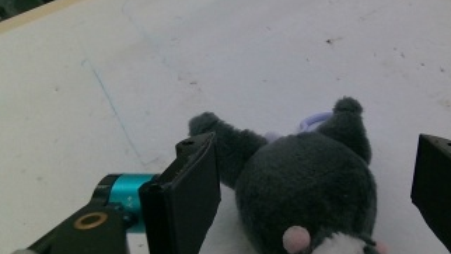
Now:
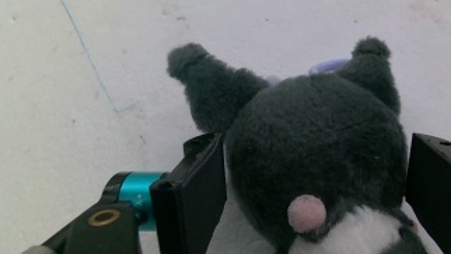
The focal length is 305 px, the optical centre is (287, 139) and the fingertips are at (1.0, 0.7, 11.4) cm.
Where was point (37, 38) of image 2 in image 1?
[75, 105]
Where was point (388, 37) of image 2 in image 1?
[365, 91]
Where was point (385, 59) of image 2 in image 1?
[358, 114]
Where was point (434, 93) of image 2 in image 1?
[404, 136]
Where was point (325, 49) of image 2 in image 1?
[313, 104]
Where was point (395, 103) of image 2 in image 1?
[366, 150]
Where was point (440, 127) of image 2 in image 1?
[410, 164]
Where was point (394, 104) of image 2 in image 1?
[365, 151]
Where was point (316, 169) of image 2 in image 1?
[302, 206]
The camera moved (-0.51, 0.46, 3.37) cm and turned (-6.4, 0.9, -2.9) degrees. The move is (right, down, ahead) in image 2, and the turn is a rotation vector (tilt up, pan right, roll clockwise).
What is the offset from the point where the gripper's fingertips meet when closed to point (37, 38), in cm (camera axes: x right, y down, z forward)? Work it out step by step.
Same point in image 1: (75, 105)
Lens distortion: small
Corrected for the turn = (75, 105) rotated by (6.4, -0.9, 2.9) degrees = (66, 58)
Parallax in x = 66 - 37 = 29 px
Pixels from centre = 66 - 287 = -221 px
Depth = (focal length × move right - pixels from centre × move ahead) / parallax = (305 × (-0.51) - (-221) × 3.37) / 29 = (-155.55 - (-744.77)) / 29 = 589.22 / 29 = 20.3 cm
Right of the camera ≈ -16.8 cm
Down from the camera ≈ -6.8 cm
Offset = (right, down, depth) - fingertips = (-16.8, -6.8, 20.3) - (1.0, 0.7, 11.4) = (-17.8, -7.5, 8.9) cm
If I closed now, would that point be between the fingertips? no
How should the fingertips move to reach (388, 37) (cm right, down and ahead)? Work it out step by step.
Same point in image 1: (365, 91)
Lens distortion: small
Corrected for the turn = (365, 91) rotated by (6.4, -0.9, 2.9) degrees = (365, 60)
Parallax in x = 365 - 388 = -23 px
Pixels from centre = 365 - 287 = 78 px
Depth = (focal length × move right - pixels from centre × move ahead) / parallax = (305 × (-0.51) - 78 × 3.37) / (-23) = (-155.55 - 262.86) / (-23) = -418.41 / (-23) = 18.2 cm
Right of the camera = (x - centre x) × depth / focal length = (388 - 287) × 18.2 / 305 = 6.0 cm
Down from the camera = (y - centre y) × depth / focal length = (37 - 139) × 18.2 / 305 = -6.1 cm
Offset = (right, down, depth) - fingertips = (6.0, -6.1, 18.2) - (1.0, 0.7, 11.4) = (5.0, -6.8, 6.8) cm
If I closed now, would that point be between the fingertips? no
